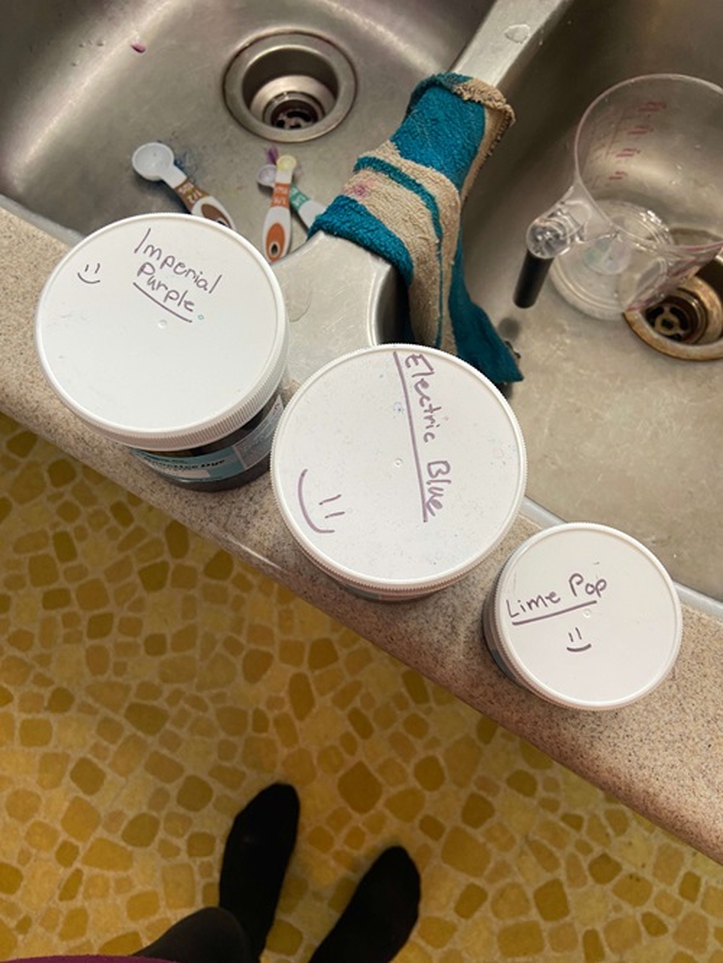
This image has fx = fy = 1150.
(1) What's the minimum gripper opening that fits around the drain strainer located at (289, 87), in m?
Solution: 0.099 meters wide.
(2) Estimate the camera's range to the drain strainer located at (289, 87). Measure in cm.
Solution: 88.6 centimeters, roughly.
